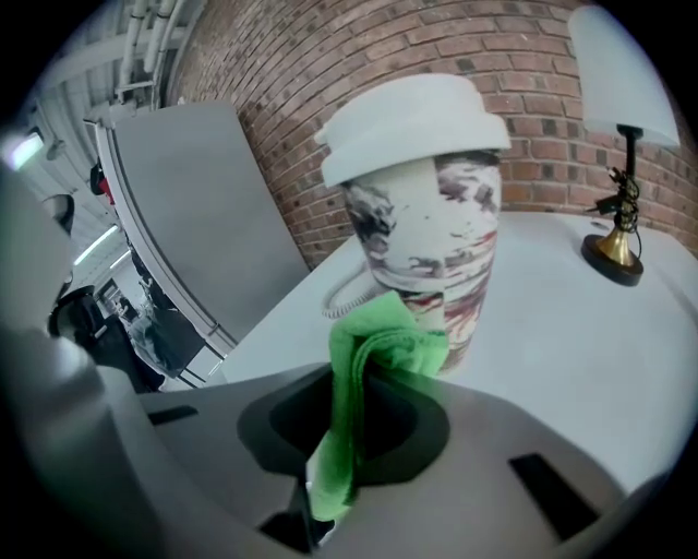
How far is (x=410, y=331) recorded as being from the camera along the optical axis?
0.09m

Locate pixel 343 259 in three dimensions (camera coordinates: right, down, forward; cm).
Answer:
(-2.2, -5.2, 40.9)

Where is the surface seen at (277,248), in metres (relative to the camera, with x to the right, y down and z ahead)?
(-0.337, -0.145, 0.705)

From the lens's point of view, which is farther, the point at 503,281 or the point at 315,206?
the point at 315,206

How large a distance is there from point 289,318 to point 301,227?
63.2cm

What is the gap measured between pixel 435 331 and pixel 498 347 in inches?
3.93

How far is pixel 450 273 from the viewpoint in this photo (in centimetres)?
6.2

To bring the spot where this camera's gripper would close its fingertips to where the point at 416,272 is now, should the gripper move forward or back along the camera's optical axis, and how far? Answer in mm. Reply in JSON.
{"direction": "back", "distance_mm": 40}

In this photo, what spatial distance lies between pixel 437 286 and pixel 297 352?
20.7 cm

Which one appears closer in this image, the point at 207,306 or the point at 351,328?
the point at 351,328

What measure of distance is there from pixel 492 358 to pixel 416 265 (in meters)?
0.15

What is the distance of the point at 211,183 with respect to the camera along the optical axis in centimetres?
43.6

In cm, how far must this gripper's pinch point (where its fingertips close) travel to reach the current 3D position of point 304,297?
23.1

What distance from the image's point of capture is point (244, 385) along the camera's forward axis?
0.06 metres

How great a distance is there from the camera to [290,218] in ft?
2.60

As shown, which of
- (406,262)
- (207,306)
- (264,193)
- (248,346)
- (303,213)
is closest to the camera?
(406,262)

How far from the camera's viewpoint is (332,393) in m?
0.09

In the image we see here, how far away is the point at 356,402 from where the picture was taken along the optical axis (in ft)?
0.29

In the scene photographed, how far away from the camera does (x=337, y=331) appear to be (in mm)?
98

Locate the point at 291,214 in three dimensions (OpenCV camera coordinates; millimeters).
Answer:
(-302, -330, 770)

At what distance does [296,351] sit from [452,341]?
0.20 m

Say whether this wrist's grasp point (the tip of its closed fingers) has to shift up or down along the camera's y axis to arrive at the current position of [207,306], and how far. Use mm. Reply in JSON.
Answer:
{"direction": "down", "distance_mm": 38}

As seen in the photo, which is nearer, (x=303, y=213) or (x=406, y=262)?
(x=406, y=262)

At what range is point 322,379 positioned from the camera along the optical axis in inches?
3.16

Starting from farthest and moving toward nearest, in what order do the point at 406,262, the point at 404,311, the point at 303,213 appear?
1. the point at 303,213
2. the point at 404,311
3. the point at 406,262

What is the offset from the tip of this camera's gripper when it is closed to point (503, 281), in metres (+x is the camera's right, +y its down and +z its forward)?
(0.222, -0.052, 0.079)

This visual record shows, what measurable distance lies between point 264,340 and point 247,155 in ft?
2.43
